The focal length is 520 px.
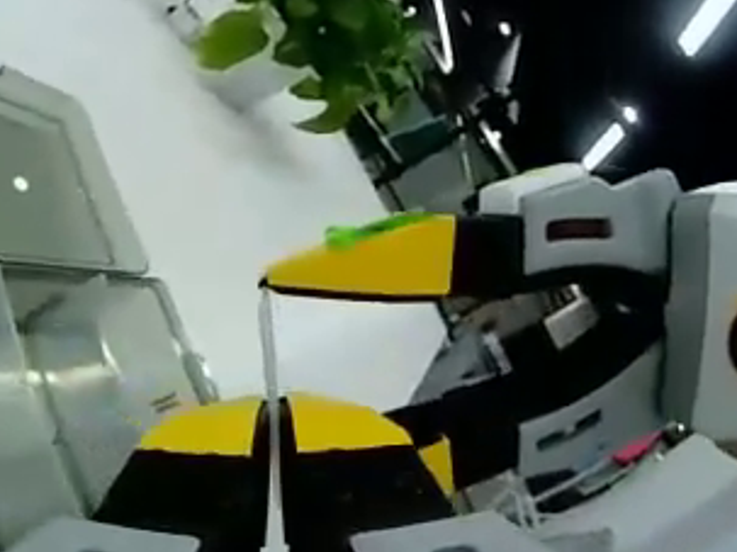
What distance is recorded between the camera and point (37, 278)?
0.550 ft

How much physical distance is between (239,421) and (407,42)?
0.642 m

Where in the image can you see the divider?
(268, 336)

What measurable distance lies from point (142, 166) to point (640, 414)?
0.359 metres

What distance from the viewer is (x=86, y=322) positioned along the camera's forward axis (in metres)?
0.220

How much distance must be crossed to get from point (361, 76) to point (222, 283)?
0.353m

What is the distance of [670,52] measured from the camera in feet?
9.723

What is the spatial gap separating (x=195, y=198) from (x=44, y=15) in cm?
20.3

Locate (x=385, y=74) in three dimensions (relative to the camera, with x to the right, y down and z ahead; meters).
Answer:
(0.028, -0.267, 0.651)

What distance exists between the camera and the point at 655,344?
15.2 cm

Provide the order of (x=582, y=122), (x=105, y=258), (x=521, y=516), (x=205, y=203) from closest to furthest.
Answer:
(x=105, y=258) < (x=205, y=203) < (x=521, y=516) < (x=582, y=122)

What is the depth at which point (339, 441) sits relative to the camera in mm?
92

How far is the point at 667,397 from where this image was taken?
15.0 centimetres

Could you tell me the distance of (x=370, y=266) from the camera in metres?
0.125

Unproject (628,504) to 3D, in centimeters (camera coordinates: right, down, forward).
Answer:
(133.3, 119.2, 215.9)

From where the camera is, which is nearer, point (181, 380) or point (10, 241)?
point (10, 241)

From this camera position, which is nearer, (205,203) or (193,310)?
(193,310)

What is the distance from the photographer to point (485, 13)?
15.691ft
